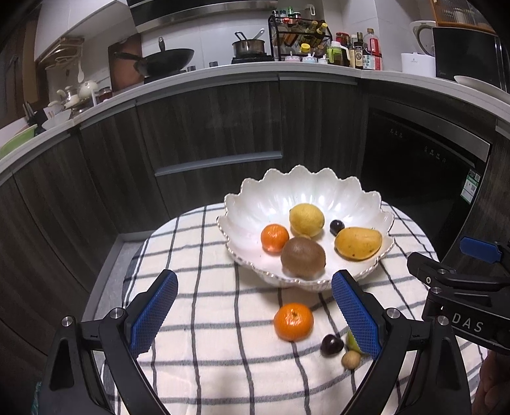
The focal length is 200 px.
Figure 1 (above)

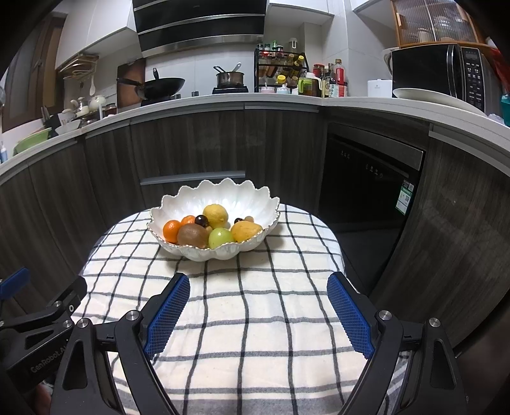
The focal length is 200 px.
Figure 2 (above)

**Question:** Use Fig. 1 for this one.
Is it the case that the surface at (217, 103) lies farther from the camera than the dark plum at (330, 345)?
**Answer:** yes

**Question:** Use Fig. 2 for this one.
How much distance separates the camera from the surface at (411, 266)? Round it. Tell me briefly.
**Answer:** 38 cm or so.

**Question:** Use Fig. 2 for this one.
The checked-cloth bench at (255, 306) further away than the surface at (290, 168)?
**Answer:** no

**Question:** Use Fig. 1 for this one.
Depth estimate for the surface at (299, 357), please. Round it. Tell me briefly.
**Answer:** Roughly 19 cm from the viewpoint.

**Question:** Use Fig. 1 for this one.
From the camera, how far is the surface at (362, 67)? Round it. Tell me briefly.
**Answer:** Depth: 72 cm.

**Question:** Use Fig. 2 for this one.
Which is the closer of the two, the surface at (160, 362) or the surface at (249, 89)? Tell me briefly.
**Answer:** The surface at (160, 362) is closer.

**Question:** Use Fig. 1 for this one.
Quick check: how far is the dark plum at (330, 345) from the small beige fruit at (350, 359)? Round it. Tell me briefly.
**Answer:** Just about 3 cm.

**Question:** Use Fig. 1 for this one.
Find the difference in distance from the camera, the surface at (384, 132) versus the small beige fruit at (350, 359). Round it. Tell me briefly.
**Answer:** Roughly 49 cm farther from the camera.

